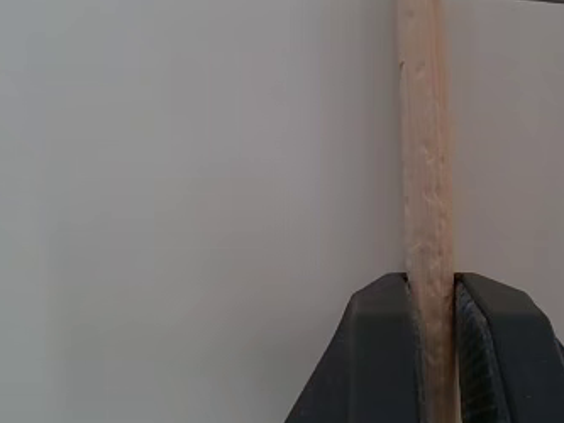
Is the separation between the stick seen at (424, 124) and the camera under 0.057 m?
No
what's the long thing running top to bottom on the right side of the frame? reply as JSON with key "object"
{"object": "wooden stick"}
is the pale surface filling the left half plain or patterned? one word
plain
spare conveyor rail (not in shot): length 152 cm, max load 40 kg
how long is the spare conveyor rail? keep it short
152 cm
Compute the depth of the spot at pixel (376, 66) in camera coordinates. Report lengths in metres. Round it.
0.11 m
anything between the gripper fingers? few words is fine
yes, a wooden stick
